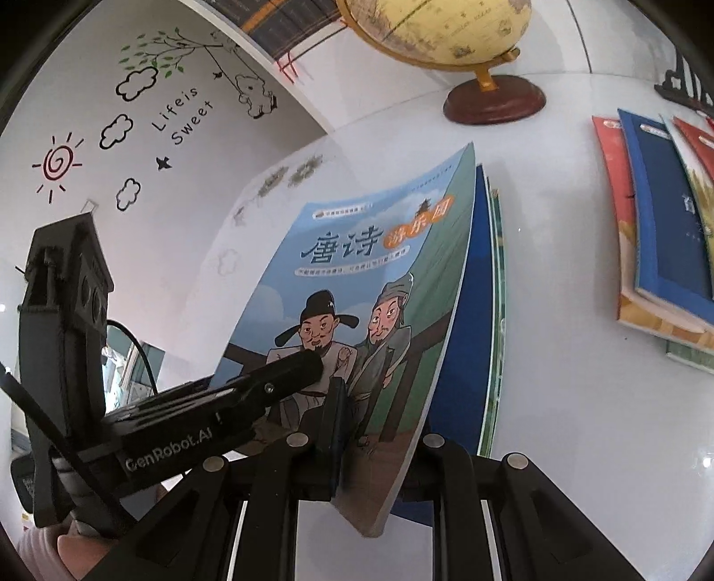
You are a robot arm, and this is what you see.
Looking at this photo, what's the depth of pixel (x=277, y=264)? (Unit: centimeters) 20.1 centimeters.
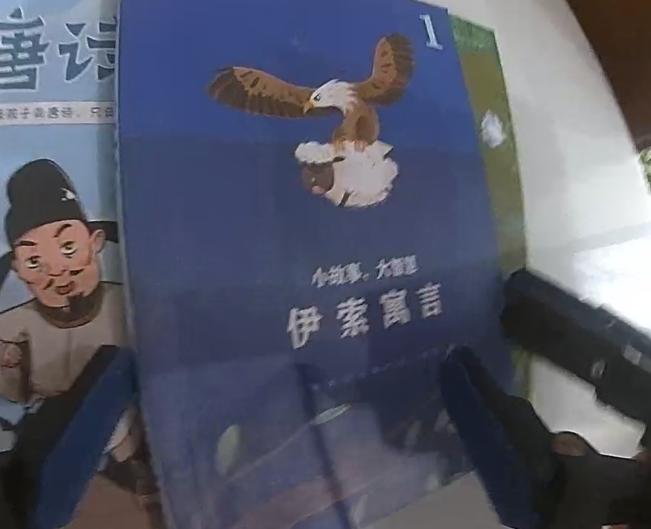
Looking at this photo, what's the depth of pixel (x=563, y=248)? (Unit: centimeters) 24.5 centimeters.
